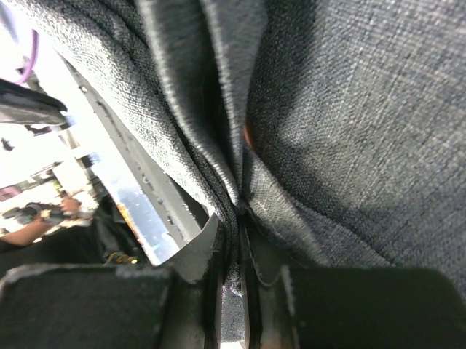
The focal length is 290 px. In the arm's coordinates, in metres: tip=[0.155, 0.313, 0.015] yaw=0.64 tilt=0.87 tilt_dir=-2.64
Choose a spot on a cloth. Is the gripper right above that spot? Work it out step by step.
Cloth: pixel (346, 89)
Spot straight below the gripper: (245, 205)
Error right in the image: about 0.040 m
Error up in the image: about 0.082 m
Image right, in the arm's axes = (cos(yaw), sin(yaw)) = (cos(0.64), sin(0.64)) = (0.802, 0.597)
Image up, in the arm's axes = (-sin(yaw), cos(yaw)) = (-0.597, 0.802)
Move = error right * image right + error up * image up = 0.040 * (0.802, 0.597) + 0.082 * (-0.597, 0.802) = (-0.017, 0.090) m
New position = tip + move = (0.155, 0.313) + (-0.017, 0.090) = (0.138, 0.403) m
Distance to move = sqrt((-0.017)^2 + 0.090^2) = 0.092 m
Lined up (within 0.02 m)? 0.092 >= 0.02, so no
